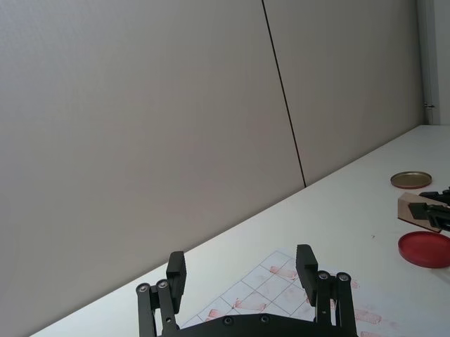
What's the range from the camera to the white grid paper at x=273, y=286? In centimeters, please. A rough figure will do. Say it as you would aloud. thirty-six centimetres
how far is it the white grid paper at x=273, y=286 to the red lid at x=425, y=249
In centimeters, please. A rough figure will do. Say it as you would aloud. twenty centimetres
